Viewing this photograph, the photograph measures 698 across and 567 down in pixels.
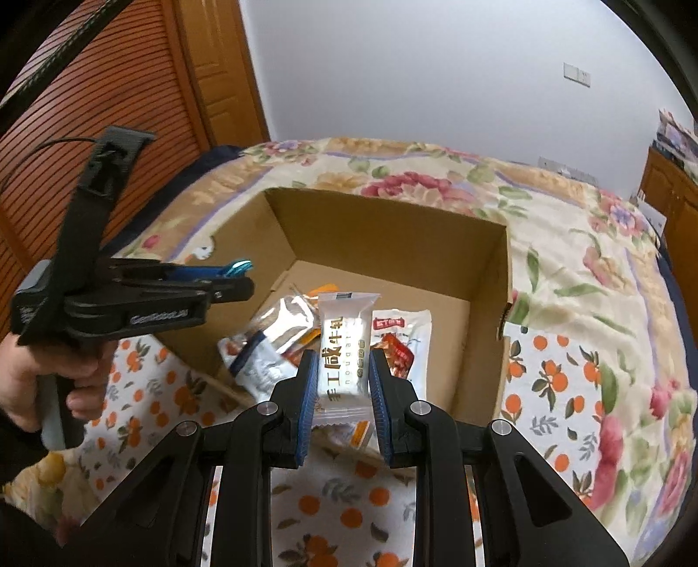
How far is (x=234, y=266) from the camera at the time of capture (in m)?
0.20

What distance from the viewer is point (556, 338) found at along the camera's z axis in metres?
0.27

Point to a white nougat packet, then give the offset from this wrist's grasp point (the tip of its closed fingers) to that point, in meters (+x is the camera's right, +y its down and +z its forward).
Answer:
(344,348), offset (0.000, -0.007, 0.004)

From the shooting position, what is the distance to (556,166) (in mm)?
1059

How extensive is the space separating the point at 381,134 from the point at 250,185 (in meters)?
1.15

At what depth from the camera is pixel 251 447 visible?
61mm

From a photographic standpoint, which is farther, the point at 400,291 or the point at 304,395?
the point at 400,291

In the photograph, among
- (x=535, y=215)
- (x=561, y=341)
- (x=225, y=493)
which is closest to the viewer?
(x=225, y=493)

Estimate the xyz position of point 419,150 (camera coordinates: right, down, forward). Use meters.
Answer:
(0.234, -0.419, 0.708)

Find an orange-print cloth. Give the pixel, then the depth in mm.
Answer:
(562,384), 224 mm

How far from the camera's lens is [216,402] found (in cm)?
27.5

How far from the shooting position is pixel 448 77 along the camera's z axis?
102.1cm

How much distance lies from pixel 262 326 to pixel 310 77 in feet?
5.59

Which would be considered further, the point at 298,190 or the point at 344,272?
the point at 344,272

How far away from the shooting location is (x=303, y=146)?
81.6 centimetres

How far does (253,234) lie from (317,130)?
5.275 ft

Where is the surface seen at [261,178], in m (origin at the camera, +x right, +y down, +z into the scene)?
(-0.226, -0.314, 0.693)

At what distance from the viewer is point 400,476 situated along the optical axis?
0.670ft

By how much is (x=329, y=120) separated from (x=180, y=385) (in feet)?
5.67
